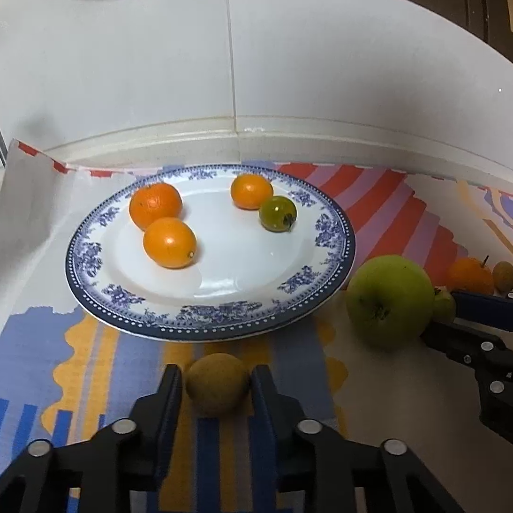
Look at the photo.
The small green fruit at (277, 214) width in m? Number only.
0.028

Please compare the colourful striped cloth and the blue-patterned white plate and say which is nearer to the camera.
colourful striped cloth

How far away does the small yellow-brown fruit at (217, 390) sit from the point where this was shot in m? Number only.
0.115

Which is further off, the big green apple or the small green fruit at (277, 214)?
small green fruit

